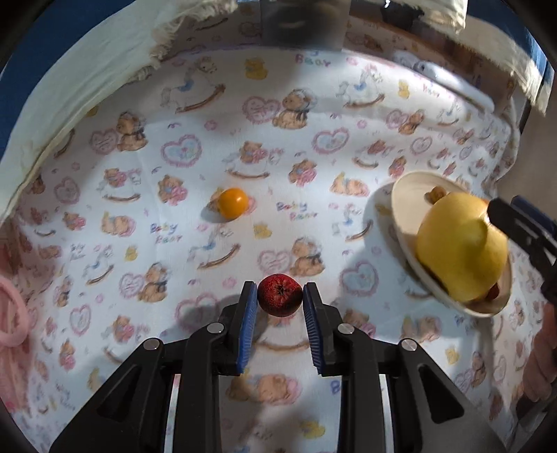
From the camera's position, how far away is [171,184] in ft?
0.597

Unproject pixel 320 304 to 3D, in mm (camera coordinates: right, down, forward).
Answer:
(21, 34, 98)

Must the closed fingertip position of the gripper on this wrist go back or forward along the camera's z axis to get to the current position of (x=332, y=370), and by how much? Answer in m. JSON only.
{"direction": "back", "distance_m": 0.064}

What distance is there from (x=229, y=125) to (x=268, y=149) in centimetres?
4.0

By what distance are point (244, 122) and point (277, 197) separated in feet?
0.286

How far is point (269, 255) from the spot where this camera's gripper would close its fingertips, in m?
0.051

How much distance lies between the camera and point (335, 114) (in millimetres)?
157

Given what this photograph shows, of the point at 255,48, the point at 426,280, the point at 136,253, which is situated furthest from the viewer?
the point at 136,253

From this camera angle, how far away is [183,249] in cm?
17.9

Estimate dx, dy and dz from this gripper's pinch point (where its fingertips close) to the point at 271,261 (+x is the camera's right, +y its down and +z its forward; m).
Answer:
(-0.004, -0.011, 0.044)

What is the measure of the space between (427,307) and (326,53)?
0.749 ft

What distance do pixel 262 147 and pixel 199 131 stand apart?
55 mm

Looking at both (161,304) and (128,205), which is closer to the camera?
(161,304)

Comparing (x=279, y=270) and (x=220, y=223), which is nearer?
(x=279, y=270)

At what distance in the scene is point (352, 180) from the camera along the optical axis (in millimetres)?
231

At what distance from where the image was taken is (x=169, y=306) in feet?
0.481

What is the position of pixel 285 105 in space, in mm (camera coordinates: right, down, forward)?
(7, -97, 144)

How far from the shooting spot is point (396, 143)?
0.197m

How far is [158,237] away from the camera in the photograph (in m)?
0.186

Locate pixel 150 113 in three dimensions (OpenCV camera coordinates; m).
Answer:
(-0.093, -0.088, 0.120)

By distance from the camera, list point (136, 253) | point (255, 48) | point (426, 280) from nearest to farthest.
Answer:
point (255, 48)
point (426, 280)
point (136, 253)

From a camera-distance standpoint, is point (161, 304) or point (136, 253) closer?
point (161, 304)

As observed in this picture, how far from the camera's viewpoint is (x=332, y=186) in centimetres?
22.7

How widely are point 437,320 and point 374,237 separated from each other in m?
0.102

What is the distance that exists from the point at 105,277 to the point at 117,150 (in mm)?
119

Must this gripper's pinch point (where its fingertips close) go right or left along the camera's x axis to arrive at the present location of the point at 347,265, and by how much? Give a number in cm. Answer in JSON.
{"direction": "right", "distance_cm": 6.0}

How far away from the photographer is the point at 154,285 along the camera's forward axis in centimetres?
15.6
